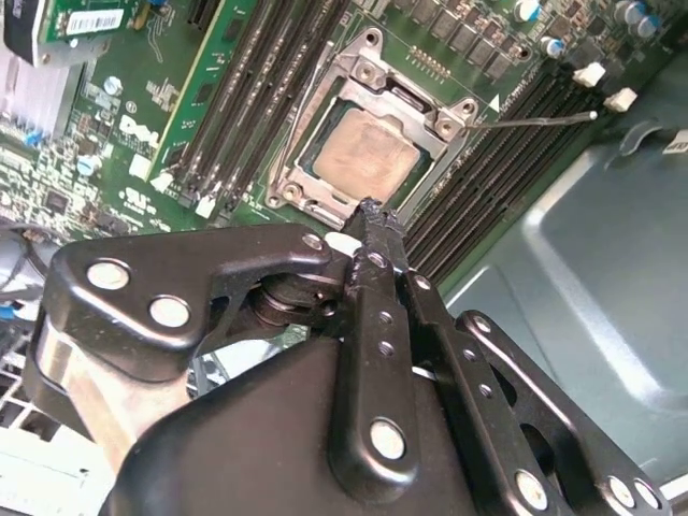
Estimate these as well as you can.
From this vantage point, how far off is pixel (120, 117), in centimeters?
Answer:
21.0 centimeters
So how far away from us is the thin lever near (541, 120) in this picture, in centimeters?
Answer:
20.4 centimeters
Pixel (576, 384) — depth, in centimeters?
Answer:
15.9 centimeters
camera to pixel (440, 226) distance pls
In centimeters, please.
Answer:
23.6 centimeters
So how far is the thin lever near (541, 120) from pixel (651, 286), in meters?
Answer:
0.093 meters
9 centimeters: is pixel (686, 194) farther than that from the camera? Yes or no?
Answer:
yes
